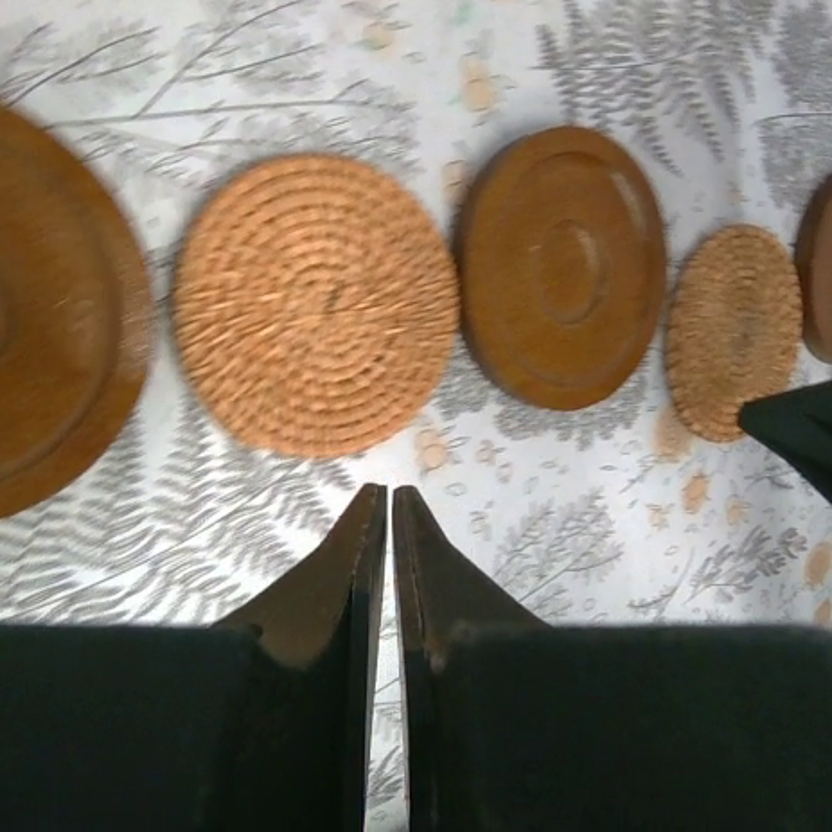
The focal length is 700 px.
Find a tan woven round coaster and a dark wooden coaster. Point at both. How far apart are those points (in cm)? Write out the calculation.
Tan woven round coaster: pixel (317, 292), depth ≈ 22.3 cm
Dark wooden coaster: pixel (561, 229), depth ≈ 27.2 cm
Offset across the image ≈ 9.5 cm
Depth offset = 27.2 - 22.3 = 4.9 cm
Total distance = √(offset across the image² + depth offset²) = √(9.5² + 4.9²) = 10.7 cm
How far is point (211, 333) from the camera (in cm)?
20.7
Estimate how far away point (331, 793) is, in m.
0.062
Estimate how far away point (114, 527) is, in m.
0.205
